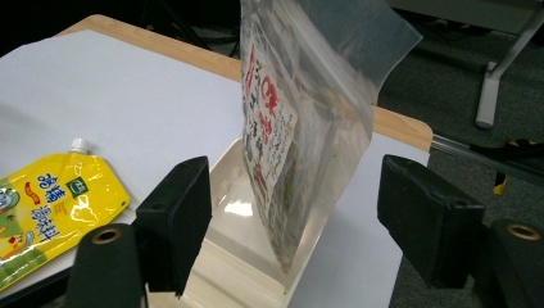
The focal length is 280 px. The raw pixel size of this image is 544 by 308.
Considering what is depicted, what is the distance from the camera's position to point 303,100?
143 mm

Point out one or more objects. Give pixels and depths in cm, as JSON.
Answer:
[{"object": "bag", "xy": [289, 116], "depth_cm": 16.1}]

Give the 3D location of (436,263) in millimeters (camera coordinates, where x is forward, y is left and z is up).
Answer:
(70, -42, -28)

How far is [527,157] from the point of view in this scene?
1.06m

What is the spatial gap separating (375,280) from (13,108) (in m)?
0.60

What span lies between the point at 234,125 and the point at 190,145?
73 millimetres

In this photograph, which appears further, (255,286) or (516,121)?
(516,121)

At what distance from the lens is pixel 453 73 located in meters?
1.53

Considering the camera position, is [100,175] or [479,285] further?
[100,175]

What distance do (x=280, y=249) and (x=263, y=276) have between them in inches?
2.58

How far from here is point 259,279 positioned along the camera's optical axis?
0.959 feet

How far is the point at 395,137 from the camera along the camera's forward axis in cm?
43.0

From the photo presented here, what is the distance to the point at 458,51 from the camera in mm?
1651

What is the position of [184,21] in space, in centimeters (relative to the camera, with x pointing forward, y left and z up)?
(156.1, 49.2, 74.7)

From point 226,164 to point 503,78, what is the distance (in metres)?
1.80

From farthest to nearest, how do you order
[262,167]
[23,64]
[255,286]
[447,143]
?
1. [447,143]
2. [23,64]
3. [255,286]
4. [262,167]

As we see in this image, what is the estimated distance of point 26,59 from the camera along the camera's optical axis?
1.772ft

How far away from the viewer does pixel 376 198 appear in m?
0.36
